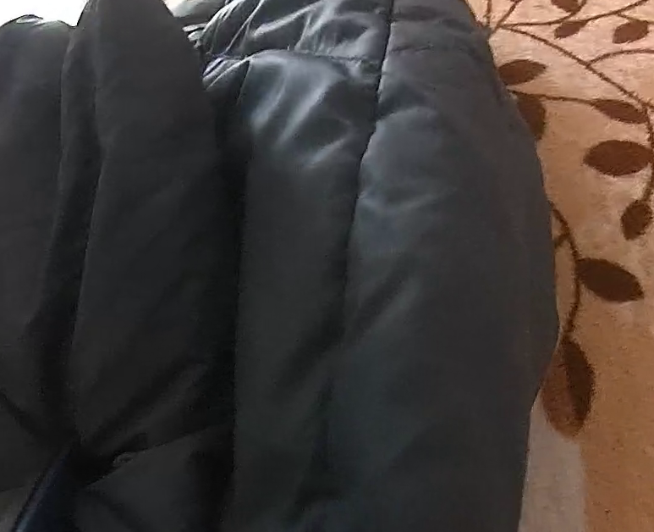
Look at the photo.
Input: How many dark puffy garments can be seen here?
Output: There appears to be one dark puffy garment.
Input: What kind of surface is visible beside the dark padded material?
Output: It is a tan, carpet-like surface with a brown vine pattern.
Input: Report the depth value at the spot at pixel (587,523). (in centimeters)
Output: approximately 9.7 cm
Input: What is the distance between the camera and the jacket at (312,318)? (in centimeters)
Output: approximately 8.0 cm
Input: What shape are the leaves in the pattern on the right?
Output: The leaves are oval, with some coming to a point.
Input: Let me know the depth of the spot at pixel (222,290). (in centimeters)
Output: approximately 9.7 cm
